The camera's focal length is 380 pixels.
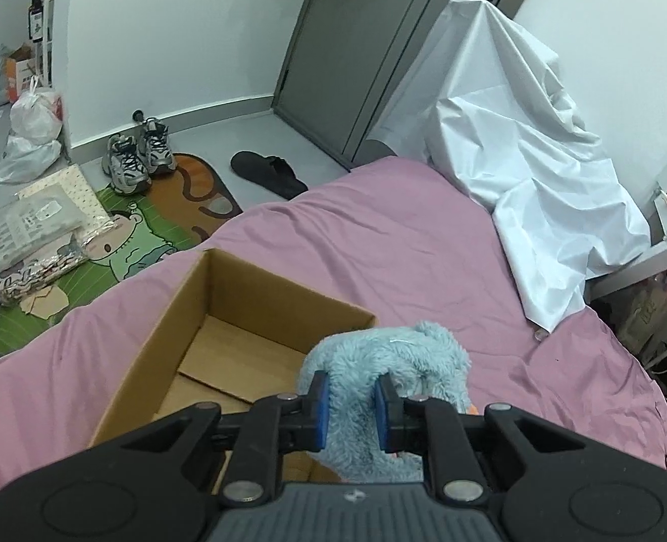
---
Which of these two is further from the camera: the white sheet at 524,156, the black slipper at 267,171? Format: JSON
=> {"estimate": "black slipper"}
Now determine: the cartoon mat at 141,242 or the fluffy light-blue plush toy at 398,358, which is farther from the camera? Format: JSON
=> {"estimate": "cartoon mat"}
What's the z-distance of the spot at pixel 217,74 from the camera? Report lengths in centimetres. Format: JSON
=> {"estimate_cm": 124.2}
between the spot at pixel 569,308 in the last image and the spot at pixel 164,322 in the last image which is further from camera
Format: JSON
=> {"estimate": "spot at pixel 569,308 in the last image"}
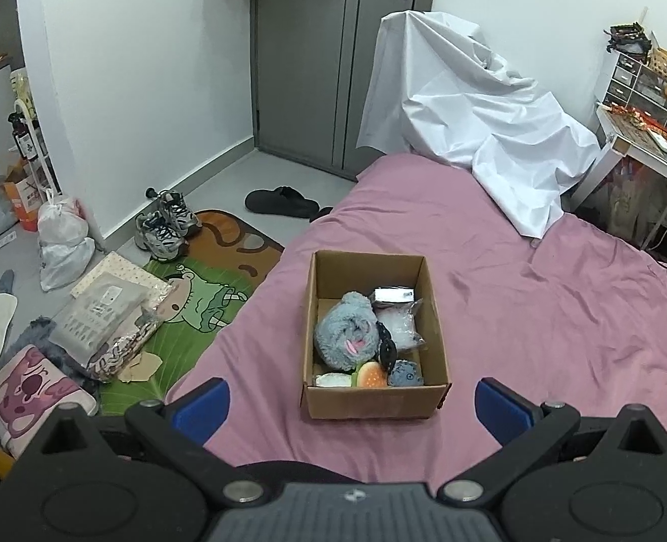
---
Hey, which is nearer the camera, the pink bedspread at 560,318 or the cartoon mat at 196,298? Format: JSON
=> {"estimate": "pink bedspread"}
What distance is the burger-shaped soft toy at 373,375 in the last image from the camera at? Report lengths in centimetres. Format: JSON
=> {"estimate_cm": 42.5}
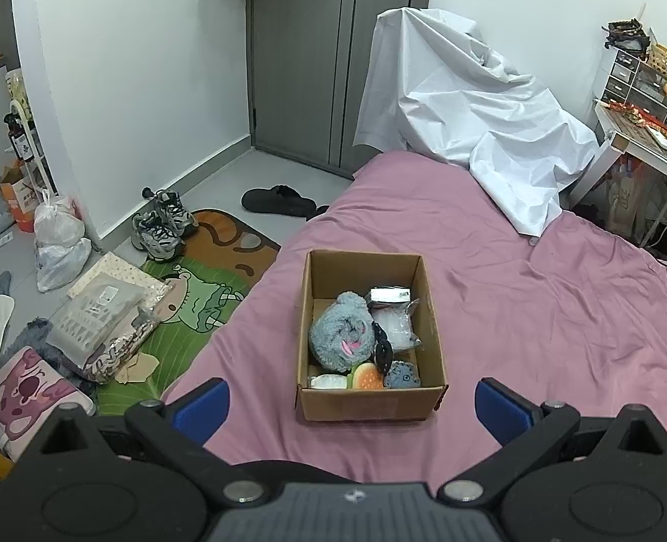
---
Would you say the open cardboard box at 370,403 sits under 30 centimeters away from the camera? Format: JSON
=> {"estimate": false}
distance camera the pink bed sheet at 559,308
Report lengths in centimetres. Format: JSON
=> {"estimate_cm": 54.1}
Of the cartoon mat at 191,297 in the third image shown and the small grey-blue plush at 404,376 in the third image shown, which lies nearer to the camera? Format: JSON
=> {"estimate": "small grey-blue plush"}
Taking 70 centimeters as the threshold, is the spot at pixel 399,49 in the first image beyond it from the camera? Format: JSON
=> {"estimate": true}
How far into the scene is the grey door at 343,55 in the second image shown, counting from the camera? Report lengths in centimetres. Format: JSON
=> {"estimate_cm": 128.8}
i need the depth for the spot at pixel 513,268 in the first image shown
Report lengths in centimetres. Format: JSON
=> {"estimate_cm": 54.0}
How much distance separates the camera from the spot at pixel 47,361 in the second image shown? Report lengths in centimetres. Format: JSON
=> {"estimate_cm": 83.3}
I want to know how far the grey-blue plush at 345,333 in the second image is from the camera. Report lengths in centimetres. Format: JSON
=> {"estimate_cm": 45.5}
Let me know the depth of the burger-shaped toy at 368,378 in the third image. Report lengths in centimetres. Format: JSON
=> {"estimate_cm": 41.8}
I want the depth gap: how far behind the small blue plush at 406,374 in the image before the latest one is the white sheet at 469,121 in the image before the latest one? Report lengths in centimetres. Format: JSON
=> {"estimate_cm": 45.2}
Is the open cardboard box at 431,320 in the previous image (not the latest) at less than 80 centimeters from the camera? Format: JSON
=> {"estimate": true}
